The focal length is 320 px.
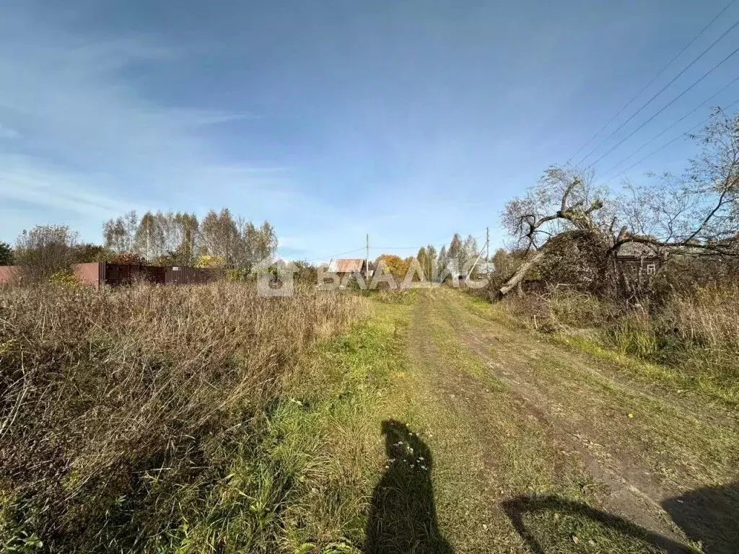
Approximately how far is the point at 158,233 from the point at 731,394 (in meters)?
45.7

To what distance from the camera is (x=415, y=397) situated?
4.70m

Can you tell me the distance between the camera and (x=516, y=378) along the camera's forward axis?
18.0 ft

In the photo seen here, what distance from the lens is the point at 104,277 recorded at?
1342 centimetres

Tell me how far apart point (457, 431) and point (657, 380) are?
400 centimetres

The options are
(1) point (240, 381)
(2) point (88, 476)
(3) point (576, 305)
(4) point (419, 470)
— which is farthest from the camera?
(3) point (576, 305)

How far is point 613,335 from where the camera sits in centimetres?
752

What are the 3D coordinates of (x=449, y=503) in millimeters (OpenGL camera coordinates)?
(643, -1813, -2547)

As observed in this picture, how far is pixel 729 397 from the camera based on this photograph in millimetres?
4367

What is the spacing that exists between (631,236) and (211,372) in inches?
450

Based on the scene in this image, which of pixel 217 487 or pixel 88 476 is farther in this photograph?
pixel 217 487

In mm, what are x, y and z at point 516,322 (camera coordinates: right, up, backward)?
(4894, -1503, -10625)

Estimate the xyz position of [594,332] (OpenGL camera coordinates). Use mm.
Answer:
(5596, -1374, -7938)

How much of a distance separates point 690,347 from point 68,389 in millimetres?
8764

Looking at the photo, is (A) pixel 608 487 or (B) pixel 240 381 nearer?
(A) pixel 608 487

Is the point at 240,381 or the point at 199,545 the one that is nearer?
the point at 199,545

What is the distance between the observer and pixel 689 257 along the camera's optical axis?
861 centimetres

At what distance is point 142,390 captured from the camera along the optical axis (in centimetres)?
280

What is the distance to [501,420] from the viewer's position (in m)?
3.90

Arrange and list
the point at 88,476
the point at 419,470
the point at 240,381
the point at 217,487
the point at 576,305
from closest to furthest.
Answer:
the point at 88,476, the point at 217,487, the point at 419,470, the point at 240,381, the point at 576,305

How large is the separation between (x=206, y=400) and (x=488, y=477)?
2762 millimetres

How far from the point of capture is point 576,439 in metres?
3.46

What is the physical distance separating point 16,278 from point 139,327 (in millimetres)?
12226
